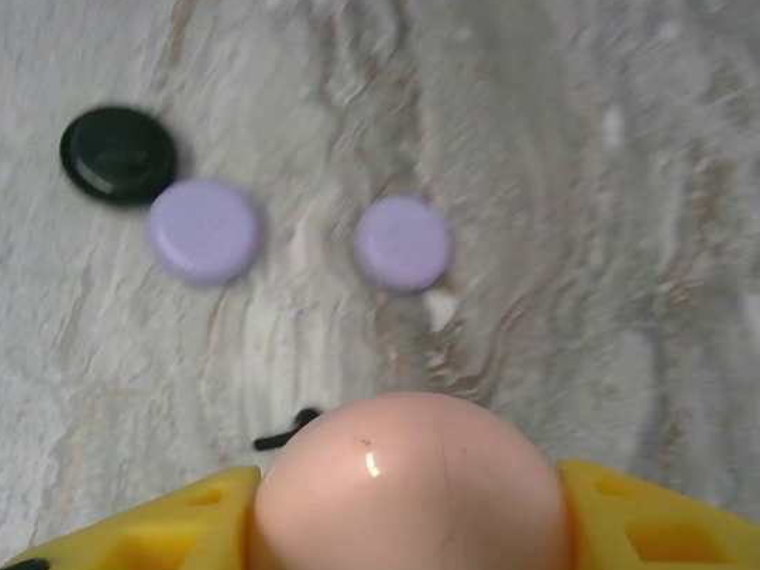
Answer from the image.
Question: Is the breadth of the lavender round disc at (203, 222) smaller than 0.07 m?
Answer: Yes

Question: How far away from the viewer does the lavender round disc at (203, 222) sit?
Answer: Maybe 0.245 m.

